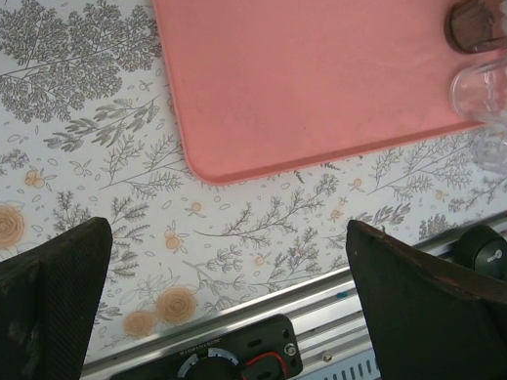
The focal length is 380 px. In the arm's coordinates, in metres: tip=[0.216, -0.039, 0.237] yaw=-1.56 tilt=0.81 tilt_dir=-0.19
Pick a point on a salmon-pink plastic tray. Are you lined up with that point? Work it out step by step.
Salmon-pink plastic tray: pixel (309, 56)
Where the gripper would land if lowered straight down: (181, 179)
Offset right in the image ≈ 0.129 m
Offset up in the image ≈ 0.123 m
Image right, in the arm's axes = (cos(yaw), sin(yaw)) = (cos(-1.56), sin(-1.56)) = (0.011, -1.000)
Image up, in the arm's axes = (-sin(yaw), cos(yaw)) = (1.000, 0.011)
Move = offset right * image right + offset up * image up = 0.129 * (0.011, -1.000) + 0.123 * (1.000, 0.011) = (0.124, -0.128) m
Target = tip + move = (0.216, -0.039) + (0.124, -0.128) = (0.340, -0.167) m
Length of the move = sqrt(0.124^2 + (-0.128)^2) = 0.178 m
Lined up (within 0.02 m)? 0.178 >= 0.02, so no
